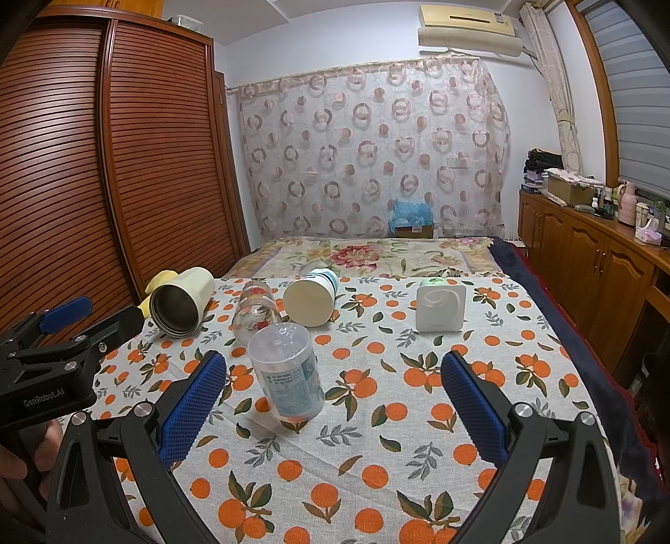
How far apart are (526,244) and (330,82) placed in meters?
2.101

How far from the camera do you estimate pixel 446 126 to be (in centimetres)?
173.9

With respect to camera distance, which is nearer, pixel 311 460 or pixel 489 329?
pixel 311 460

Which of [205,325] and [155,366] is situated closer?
[155,366]

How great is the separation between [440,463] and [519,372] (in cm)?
14.2

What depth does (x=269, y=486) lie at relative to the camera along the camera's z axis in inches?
6.13

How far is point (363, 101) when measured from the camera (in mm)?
1819

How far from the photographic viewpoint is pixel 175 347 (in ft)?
1.115

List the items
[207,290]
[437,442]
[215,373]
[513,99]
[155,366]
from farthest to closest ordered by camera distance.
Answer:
[513,99], [207,290], [155,366], [437,442], [215,373]

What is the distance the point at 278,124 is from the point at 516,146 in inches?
80.48

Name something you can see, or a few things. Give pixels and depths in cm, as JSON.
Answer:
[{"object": "white square-based cup", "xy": [440, 307], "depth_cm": 30.9}, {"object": "cream paper cup", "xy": [311, 298], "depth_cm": 35.0}, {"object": "pale printed label", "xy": [288, 378], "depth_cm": 19.7}, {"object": "orange-patterned tablecloth", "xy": [378, 442], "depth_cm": 19.0}, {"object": "cream metal-lined tumbler", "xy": [182, 302], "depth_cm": 40.2}]

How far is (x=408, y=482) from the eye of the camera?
5.86 inches

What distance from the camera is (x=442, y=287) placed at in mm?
304

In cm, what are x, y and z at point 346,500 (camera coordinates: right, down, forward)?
(0.9, 17.0, 14.2)

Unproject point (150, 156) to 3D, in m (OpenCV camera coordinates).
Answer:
(-0.762, -0.490, 0.825)

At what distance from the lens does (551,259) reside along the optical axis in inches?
53.61

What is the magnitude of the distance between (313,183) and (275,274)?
1.270m

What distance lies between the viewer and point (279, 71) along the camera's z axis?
1818mm
